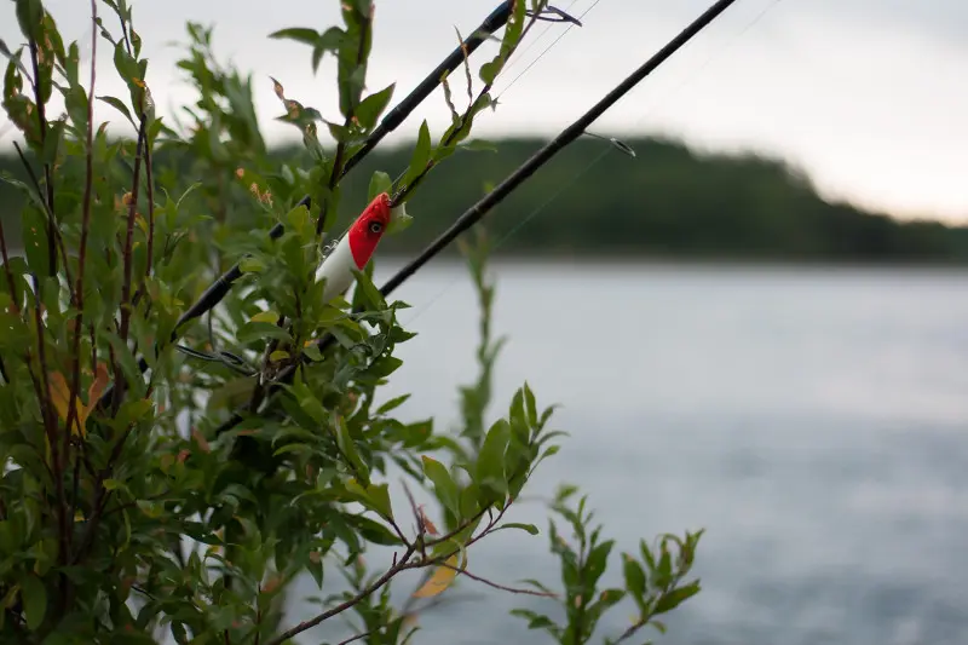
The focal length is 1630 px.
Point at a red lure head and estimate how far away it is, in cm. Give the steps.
Pixel: (369, 229)
Edge pixels: (356, 266), (385, 193)
Apparent span = √((385 − 356)² + (266 − 193)²) = 79 px
True span ≈ 4.7 cm
Distance from the camera = focal length × true span / apparent span = 1630 × 4.7 / 79 = 97.0 cm
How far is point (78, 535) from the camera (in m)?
0.98
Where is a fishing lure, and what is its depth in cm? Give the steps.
Pixel: (359, 245)
Edge pixels: (323, 300), (391, 202)
Apparent span = √((391 − 323)² + (300 − 202)²) = 119 px
True span ≈ 7.1 cm
Distance from the camera = focal length × true span / apparent span = 1630 × 7.1 / 119 = 97.3 cm
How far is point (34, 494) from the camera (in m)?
0.95
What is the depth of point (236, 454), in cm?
104.1
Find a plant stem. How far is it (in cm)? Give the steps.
Pixel: (128, 261)
Edge pixels: (114, 412), (143, 114)
Apparent span = √((143 − 114)² + (412 − 114)²) = 299 px
True span ≈ 17.4 cm
Distance from the camera = focal length × true span / apparent span = 1630 × 17.4 / 299 = 94.9 cm
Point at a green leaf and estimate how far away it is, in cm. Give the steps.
Pixel: (494, 461)
Edge pixels: (490, 500), (499, 420)
Apparent span = √((499 − 490)² + (500 − 420)²) = 81 px
True span ≈ 4.5 cm
Distance from the camera = focal length × true span / apparent span = 1630 × 4.5 / 81 = 90.6 cm
